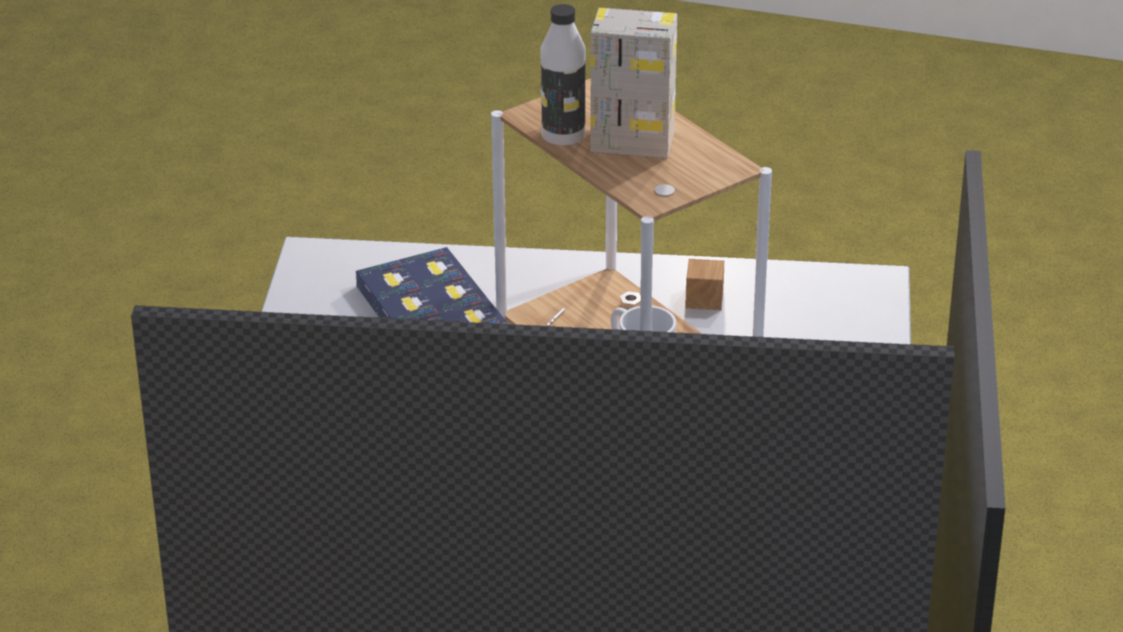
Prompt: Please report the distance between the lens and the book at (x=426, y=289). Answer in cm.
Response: 351

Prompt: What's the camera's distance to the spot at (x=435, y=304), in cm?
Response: 348

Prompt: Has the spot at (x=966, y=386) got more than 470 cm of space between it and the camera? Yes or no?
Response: No.

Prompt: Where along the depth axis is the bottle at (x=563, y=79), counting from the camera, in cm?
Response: 321

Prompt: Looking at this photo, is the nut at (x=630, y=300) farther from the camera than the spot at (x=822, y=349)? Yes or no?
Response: Yes.

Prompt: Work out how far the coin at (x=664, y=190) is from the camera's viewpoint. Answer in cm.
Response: 317

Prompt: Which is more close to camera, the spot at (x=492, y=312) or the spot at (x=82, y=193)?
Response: spot at (x=492, y=312)

